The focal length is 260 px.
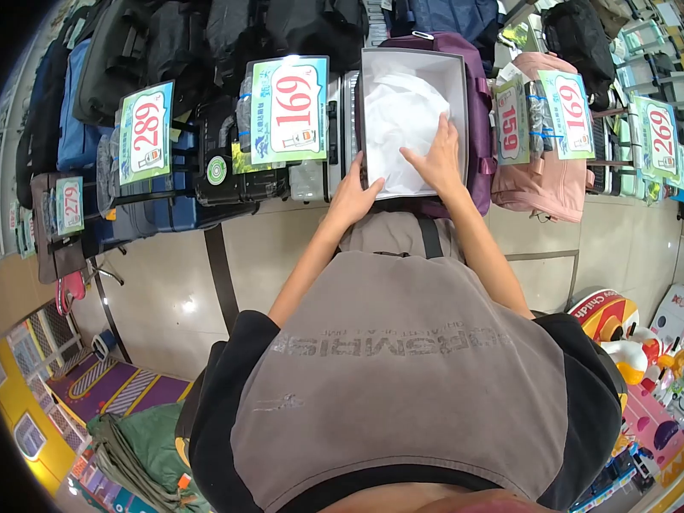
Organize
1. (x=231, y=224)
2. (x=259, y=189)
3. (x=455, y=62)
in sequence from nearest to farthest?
1. (x=455, y=62)
2. (x=259, y=189)
3. (x=231, y=224)

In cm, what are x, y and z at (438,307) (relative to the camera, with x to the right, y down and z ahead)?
(10.2, 5.5, 26.5)

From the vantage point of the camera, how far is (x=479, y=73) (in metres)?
0.443

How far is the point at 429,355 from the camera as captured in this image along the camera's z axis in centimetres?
21.0

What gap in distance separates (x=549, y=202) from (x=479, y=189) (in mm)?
196

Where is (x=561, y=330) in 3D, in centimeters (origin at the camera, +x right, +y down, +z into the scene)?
(26.9, 9.5, 23.2)

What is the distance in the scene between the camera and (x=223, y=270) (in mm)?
1701

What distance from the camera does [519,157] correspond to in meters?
0.446

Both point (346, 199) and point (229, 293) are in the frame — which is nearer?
point (346, 199)

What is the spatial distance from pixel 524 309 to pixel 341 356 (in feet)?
1.028

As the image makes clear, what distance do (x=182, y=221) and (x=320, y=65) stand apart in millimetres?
772

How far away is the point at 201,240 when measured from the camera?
1654mm

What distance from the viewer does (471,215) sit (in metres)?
0.394

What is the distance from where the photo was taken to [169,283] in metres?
1.907

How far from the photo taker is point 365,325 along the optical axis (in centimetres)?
25.5

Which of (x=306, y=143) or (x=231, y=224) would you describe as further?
(x=231, y=224)

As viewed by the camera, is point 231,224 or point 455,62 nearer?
point 455,62

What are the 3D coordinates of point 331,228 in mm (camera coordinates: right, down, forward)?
(-17, -46, 443)

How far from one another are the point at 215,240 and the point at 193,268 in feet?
1.126

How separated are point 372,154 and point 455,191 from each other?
0.666 ft

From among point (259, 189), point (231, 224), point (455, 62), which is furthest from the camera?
point (231, 224)

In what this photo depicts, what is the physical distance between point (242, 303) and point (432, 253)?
1618mm

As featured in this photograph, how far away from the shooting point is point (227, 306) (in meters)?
1.779
